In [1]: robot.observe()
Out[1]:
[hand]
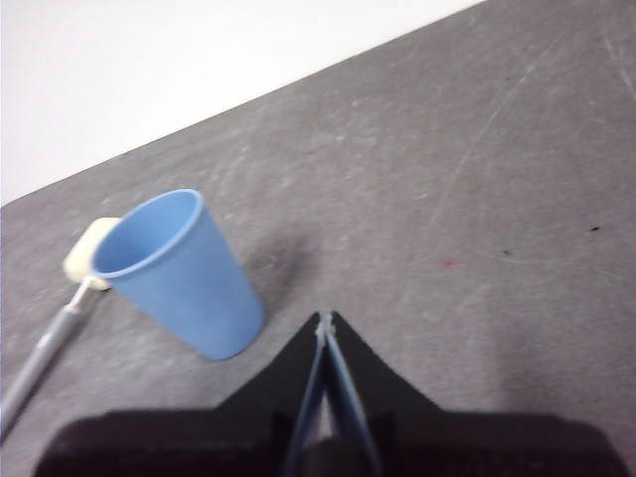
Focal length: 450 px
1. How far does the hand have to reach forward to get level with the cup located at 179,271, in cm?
~12.7 centimeters.
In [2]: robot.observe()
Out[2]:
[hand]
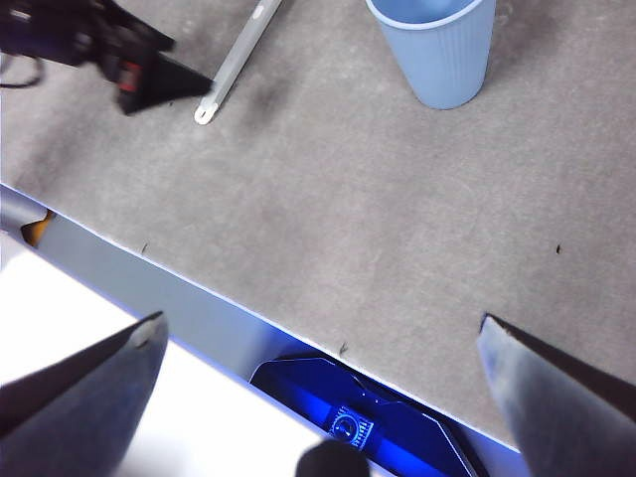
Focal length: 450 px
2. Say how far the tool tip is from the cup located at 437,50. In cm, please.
~21.7 centimeters.
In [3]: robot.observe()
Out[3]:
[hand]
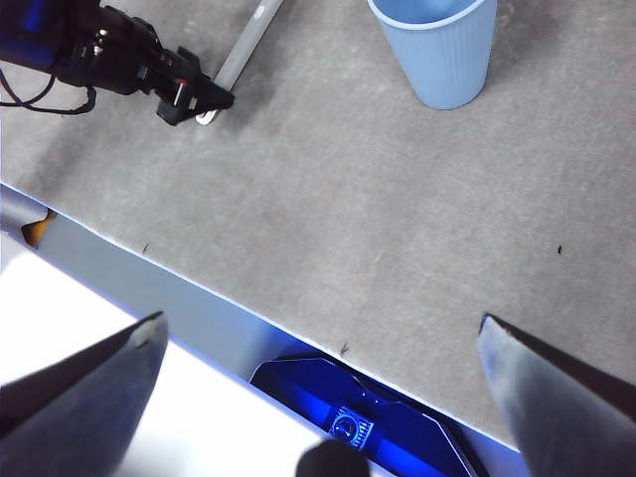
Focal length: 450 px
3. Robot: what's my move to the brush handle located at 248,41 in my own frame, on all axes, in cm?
Left by 7.6 centimeters; up by 9.2 centimeters; forward by 37.1 centimeters.
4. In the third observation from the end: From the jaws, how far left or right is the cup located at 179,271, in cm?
Left by 8.7 centimeters.
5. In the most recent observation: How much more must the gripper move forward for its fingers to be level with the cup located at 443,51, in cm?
~19.0 centimeters.
